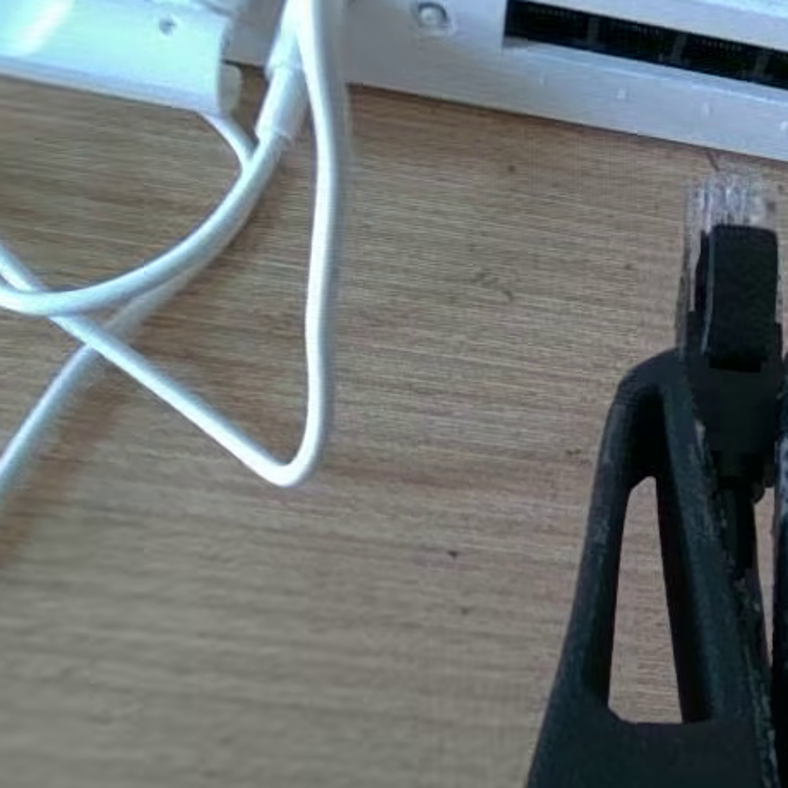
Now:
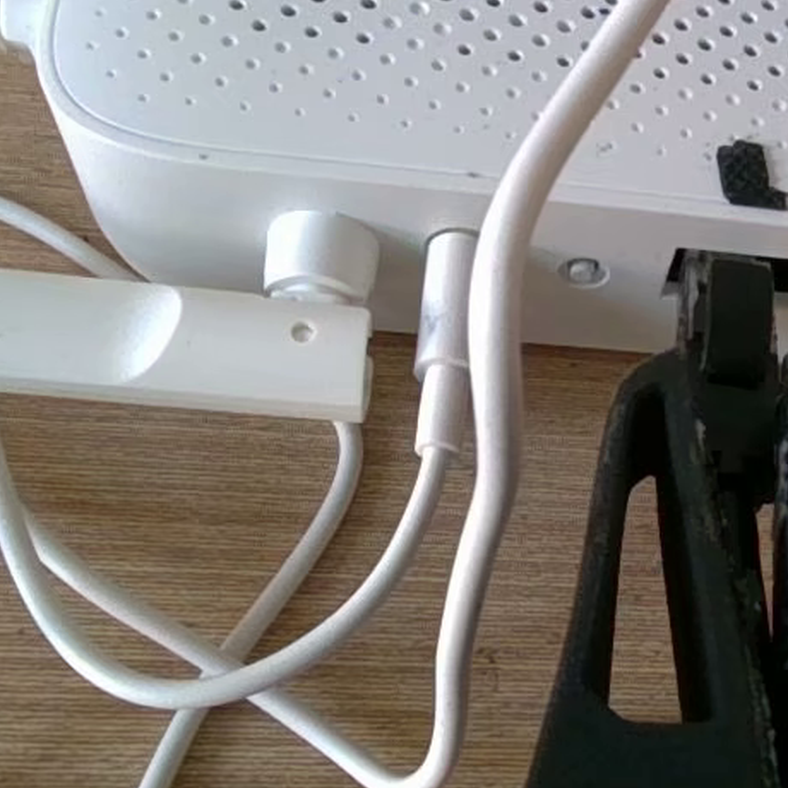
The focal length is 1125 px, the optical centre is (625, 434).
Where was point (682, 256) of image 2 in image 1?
[514, 6]
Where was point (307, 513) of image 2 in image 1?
[181, 204]
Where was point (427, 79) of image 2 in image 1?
out of view
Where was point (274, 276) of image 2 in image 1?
out of view
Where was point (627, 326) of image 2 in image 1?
[479, 78]
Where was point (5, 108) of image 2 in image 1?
out of view
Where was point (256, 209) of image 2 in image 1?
out of view
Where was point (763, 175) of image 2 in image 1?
out of view
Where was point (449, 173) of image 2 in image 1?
out of view
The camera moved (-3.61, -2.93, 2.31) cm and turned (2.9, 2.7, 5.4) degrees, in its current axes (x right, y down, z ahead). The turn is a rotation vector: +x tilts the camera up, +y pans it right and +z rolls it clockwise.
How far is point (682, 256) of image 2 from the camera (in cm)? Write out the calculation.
Match in image 1: (514, 6)
Lens distortion: small
Without the rotation = (514, 6) rotated by (-2.9, -2.7, -5.4) degrees = (426, 82)
Parallax in x = 426 − 682 = -256 px
Pixels from centre = 426 − 625 = -199 px
Depth = (focal length × move right − pixels from centre × move ahead) / parallax = (1125 × (-3.61) − (-199) × 2.31) / (-256) = (-4061.25 − (-459.69)) / (-256) = -3601.56 / (-256) = 14.1 cm
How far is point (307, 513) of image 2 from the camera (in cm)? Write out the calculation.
Match in image 1: (181, 204)
Lens distortion: small
Without the rotation = (181, 204) rotated by (-2.9, -2.7, -5.4) degrees = (105, 304)
Parallax in y = 304 − 513 = -209 px
Pixels from centre = 304 − 434 = -130 px
Depth = (focal length × move down − pixels from centre × move ahead) / parallax = (1125 × (-2.93) − (-130) × 2.31) / (-209) = (-3296.25 − (-300.3)) / (-209) = -2995.95 / (-209) = 14.3 cm
